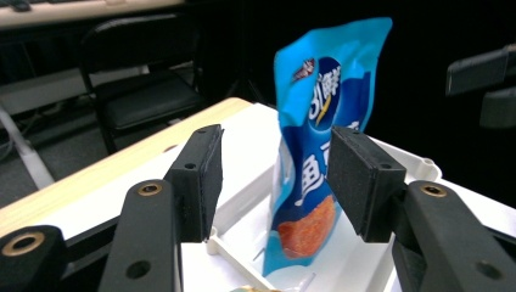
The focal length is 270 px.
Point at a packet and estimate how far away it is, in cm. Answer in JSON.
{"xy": [325, 66], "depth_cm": 22.5}
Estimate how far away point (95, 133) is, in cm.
162.4
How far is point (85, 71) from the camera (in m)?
0.844
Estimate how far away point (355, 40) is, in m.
0.246
